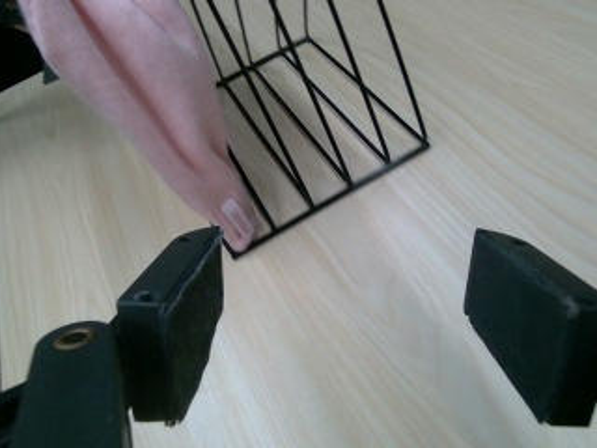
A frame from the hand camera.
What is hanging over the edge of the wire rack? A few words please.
a pink cloth
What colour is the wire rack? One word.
Black
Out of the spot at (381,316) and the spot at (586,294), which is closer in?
spot at (586,294)
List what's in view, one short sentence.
A pink cloth, a black wire rack, a light wood-grain surface and the gripper's dark jaws are in view.
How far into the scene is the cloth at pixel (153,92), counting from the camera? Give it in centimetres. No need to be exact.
20
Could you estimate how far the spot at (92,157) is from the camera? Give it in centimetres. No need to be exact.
37
